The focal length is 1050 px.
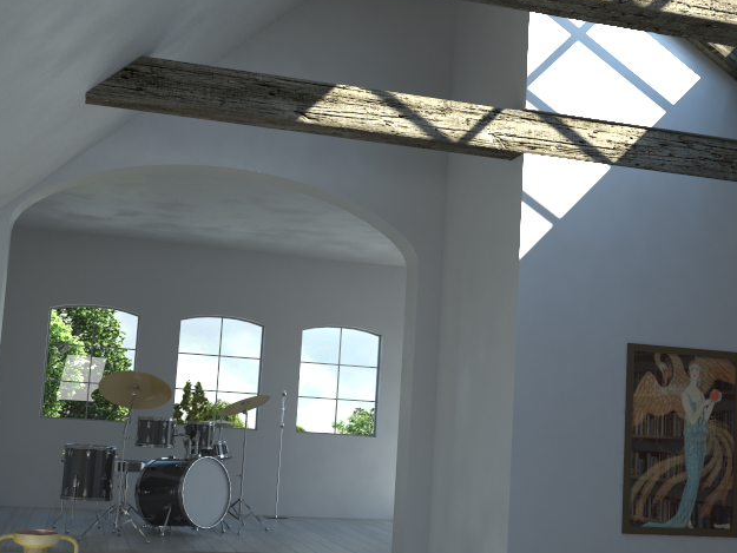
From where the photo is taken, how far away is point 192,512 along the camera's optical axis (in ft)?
29.5

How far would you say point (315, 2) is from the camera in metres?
6.95

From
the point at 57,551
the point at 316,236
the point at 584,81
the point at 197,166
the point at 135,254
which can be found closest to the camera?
the point at 584,81

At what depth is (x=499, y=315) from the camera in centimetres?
592

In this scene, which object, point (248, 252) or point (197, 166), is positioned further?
point (248, 252)

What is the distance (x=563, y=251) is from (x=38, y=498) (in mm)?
7296

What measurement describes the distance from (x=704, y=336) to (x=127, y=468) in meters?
5.77

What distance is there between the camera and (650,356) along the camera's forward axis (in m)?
5.86

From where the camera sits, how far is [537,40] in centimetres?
592

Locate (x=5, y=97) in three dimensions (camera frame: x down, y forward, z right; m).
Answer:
(-0.75, 4.42, -1.53)

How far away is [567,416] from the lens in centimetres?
568

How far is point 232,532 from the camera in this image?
9.55 meters

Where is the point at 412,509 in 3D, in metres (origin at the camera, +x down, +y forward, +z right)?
(1.50, 6.69, 0.28)

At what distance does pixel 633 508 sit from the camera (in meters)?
5.71

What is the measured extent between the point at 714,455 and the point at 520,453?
1.18 metres

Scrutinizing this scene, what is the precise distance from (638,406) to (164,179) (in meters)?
4.48

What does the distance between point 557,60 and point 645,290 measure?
4.56ft

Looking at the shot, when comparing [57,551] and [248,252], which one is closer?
[57,551]

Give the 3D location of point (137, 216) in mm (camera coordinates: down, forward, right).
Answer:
(-584, 10208, -2250)

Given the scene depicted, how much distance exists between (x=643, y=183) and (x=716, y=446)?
1.55m

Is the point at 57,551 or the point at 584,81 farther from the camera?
the point at 57,551

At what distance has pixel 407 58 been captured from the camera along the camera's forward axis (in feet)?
23.2

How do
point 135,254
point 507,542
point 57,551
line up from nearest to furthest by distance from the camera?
point 507,542
point 57,551
point 135,254
